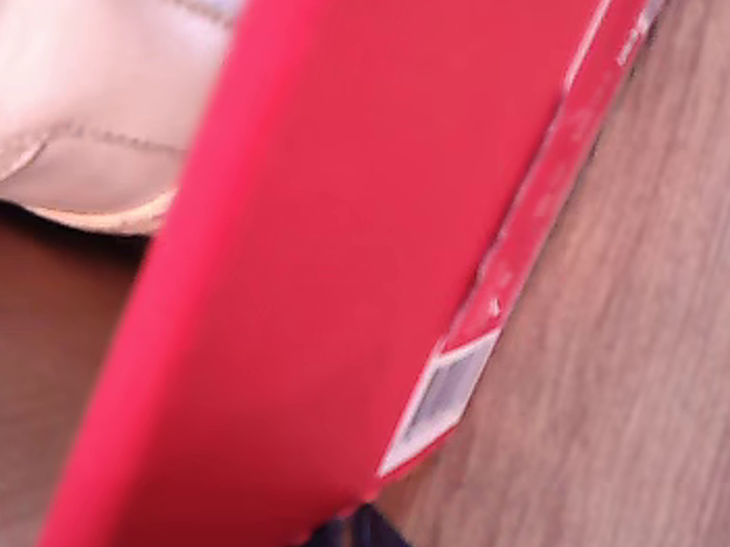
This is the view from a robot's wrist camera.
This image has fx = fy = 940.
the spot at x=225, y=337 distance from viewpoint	7.7 centimeters
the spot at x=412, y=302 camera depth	11.4 centimeters
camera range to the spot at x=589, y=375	17.2 centimeters
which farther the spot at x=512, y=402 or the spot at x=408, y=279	the spot at x=512, y=402
